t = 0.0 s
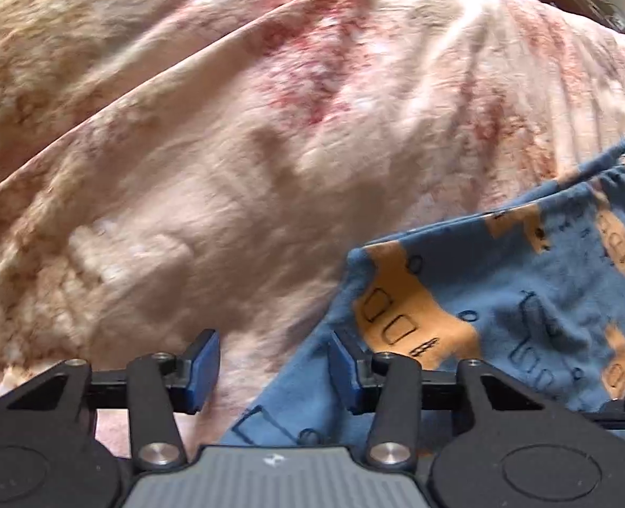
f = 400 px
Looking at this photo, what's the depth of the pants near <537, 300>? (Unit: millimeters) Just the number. 192
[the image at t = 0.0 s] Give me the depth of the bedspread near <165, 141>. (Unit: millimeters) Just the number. 175
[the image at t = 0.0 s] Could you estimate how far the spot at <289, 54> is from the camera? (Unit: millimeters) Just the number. 206
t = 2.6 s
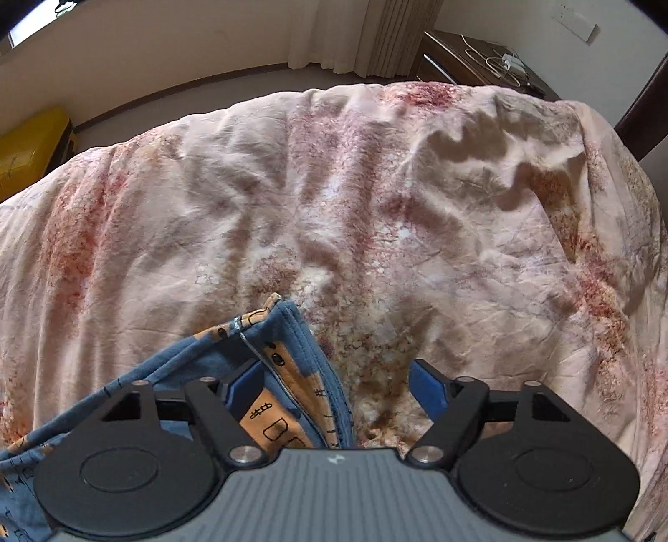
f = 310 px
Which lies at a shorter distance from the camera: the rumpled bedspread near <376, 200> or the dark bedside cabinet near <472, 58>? rumpled bedspread
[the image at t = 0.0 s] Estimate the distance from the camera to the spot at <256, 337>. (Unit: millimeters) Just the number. 168
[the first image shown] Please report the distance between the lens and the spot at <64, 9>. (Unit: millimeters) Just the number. 168
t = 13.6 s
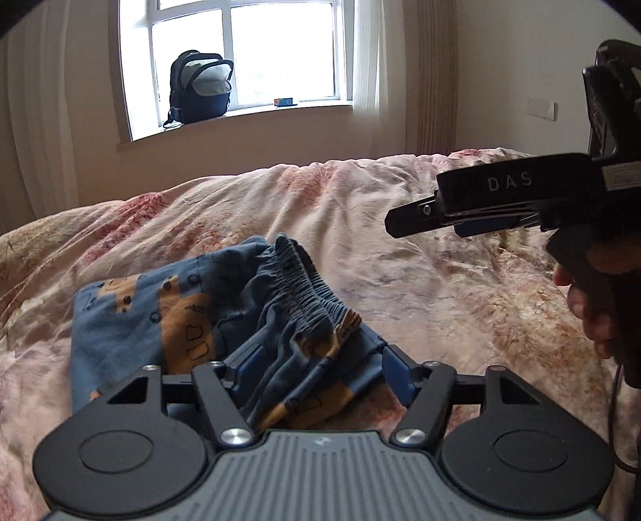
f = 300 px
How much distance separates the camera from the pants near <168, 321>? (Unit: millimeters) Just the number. 164
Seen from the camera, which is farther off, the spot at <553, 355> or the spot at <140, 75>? spot at <140, 75>
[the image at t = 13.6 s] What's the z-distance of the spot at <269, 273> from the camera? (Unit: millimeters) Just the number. 197
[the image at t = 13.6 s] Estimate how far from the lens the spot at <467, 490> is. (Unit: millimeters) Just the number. 42
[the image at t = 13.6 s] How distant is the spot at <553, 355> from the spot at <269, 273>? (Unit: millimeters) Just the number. 209
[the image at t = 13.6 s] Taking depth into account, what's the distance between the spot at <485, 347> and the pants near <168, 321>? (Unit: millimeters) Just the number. 208
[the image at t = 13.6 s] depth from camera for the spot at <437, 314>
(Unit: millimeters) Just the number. 218
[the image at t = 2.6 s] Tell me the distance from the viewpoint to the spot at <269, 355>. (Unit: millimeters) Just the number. 180
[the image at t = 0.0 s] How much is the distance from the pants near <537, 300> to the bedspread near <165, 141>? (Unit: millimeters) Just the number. 210
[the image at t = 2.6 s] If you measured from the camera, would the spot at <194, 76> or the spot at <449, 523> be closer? spot at <449, 523>
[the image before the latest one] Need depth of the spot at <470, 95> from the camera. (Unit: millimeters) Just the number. 260
